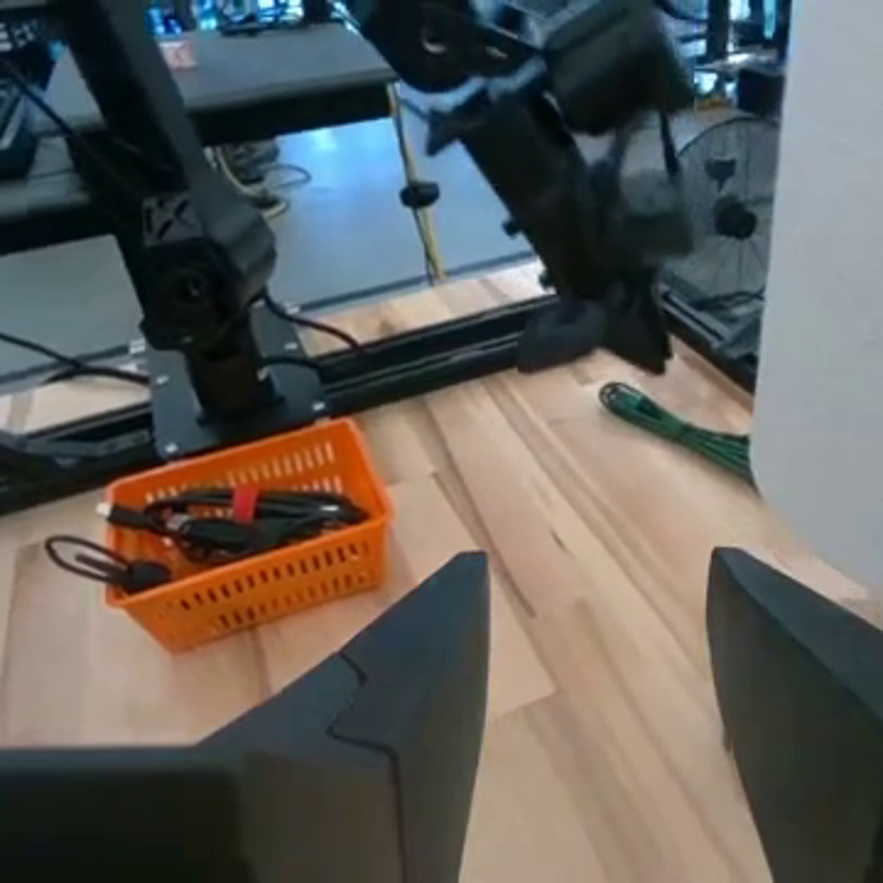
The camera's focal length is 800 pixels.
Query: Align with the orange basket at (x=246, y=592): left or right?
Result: left
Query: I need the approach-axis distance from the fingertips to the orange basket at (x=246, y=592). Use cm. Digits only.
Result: 27.9
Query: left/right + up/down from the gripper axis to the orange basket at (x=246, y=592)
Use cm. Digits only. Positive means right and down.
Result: [-16.5, 17.0]
